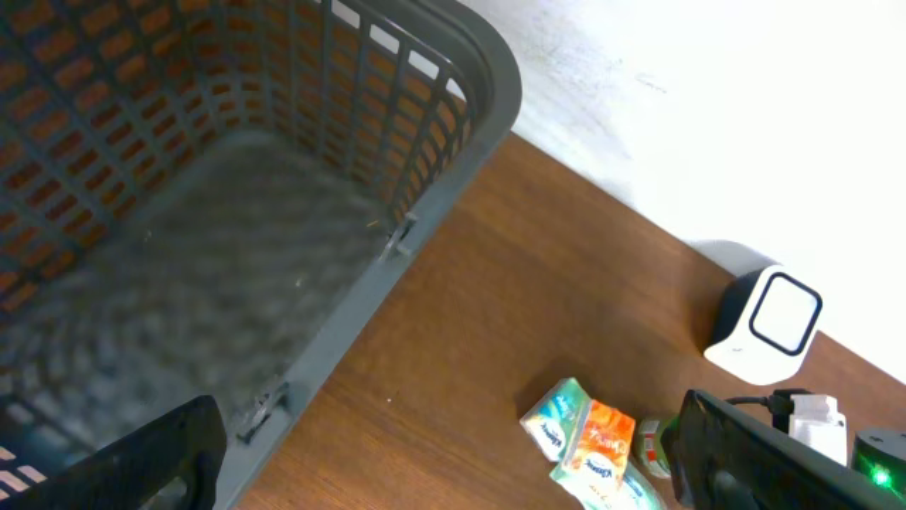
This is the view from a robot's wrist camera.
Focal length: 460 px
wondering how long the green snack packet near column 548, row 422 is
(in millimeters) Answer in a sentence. The longest side of the green snack packet near column 548, row 422 is approximately 73 mm.
